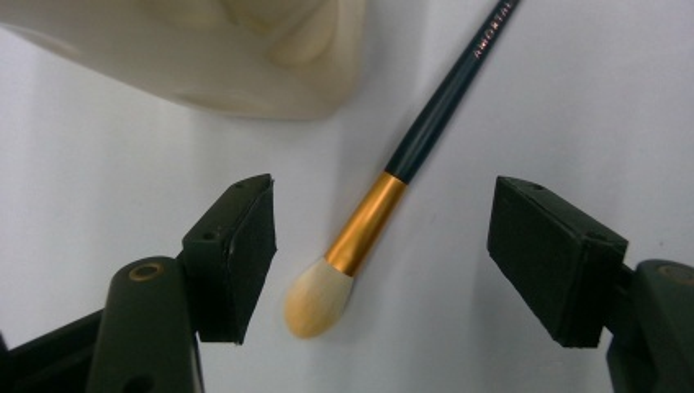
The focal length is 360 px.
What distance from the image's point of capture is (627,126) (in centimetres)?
15.2

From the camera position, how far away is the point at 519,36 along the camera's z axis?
155 mm

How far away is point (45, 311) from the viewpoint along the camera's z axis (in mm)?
184

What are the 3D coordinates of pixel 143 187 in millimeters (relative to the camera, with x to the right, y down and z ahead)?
(-101, -5, 176)

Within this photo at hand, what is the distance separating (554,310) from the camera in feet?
0.25

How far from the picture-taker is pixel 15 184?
0.18 m

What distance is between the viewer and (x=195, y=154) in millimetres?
172

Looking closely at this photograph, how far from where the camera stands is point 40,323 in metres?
0.18

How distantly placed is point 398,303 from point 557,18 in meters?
0.14

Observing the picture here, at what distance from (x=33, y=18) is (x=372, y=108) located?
11.9cm

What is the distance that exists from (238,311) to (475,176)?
0.12 metres

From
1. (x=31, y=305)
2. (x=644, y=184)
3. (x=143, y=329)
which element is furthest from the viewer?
(x=31, y=305)

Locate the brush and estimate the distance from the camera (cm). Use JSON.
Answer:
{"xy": [385, 197], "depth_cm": 15.6}

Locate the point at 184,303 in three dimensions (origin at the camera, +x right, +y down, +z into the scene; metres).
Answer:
(-0.028, 0.018, 0.061)

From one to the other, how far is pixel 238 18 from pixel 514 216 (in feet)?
0.26

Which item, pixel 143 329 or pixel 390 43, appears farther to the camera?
pixel 390 43

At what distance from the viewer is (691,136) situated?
14.9 cm

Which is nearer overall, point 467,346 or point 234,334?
point 234,334
